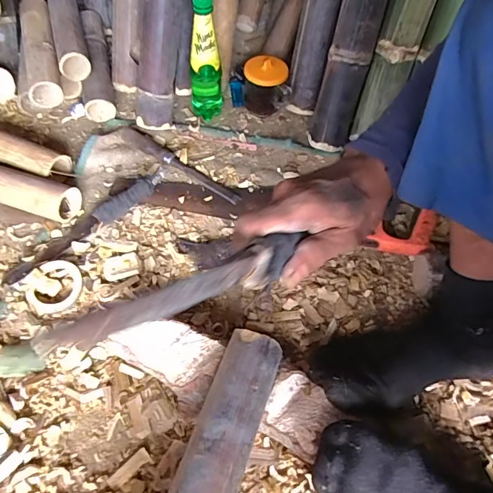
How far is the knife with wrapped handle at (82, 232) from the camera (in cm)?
61.7
